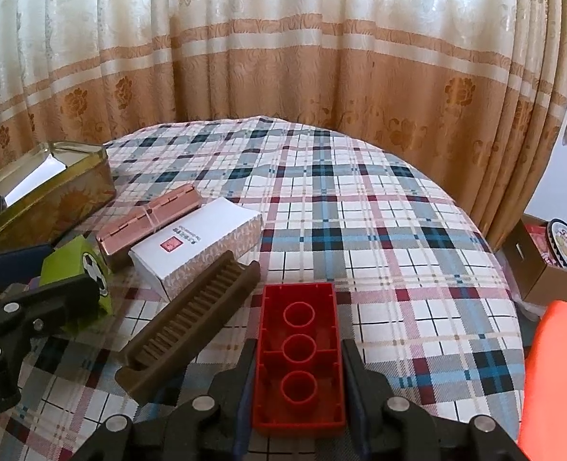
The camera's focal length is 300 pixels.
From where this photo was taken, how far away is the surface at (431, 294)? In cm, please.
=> Its depth is about 15.1 centimeters.
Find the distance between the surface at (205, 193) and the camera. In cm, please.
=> 25.6 centimeters, roughly.
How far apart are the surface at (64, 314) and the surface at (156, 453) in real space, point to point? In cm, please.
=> Looks like 7.2 centimeters.
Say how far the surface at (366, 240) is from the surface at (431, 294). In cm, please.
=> About 6.1 centimeters apart.
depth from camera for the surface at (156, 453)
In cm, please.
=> I'd estimate 5.6 centimeters.
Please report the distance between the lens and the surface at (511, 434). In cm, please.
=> 7.7 centimeters.
